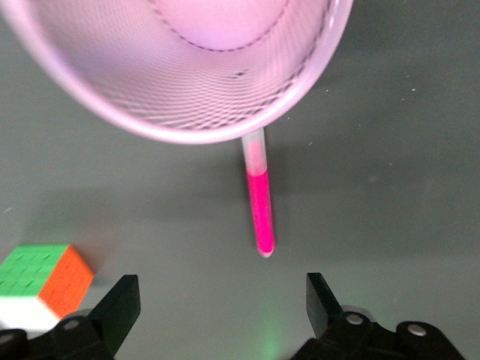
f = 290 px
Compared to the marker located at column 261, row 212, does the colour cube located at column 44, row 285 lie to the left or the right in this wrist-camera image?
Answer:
Left
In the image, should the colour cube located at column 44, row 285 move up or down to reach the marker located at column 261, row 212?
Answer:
Up
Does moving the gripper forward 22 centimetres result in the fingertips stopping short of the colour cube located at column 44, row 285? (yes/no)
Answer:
No
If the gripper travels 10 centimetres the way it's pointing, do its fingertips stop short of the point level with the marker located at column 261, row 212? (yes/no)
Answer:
No
